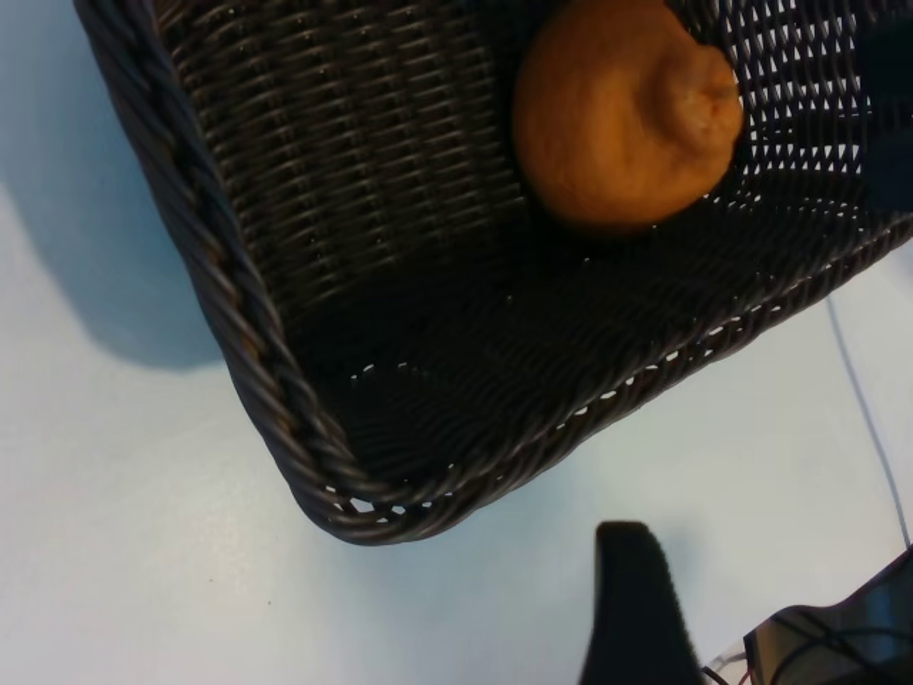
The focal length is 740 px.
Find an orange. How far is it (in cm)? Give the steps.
Location: (621, 116)
Edge pixels: (512, 115), (742, 115)
Apparent span = 742 - 512 = 230 px
True span ≈ 9.4 cm
Distance from the camera = focal length * true span / apparent span = 740 * 9.4 / 230 = 30.2 cm
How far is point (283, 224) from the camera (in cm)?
28.2
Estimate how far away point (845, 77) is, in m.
0.352
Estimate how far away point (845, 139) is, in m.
0.352
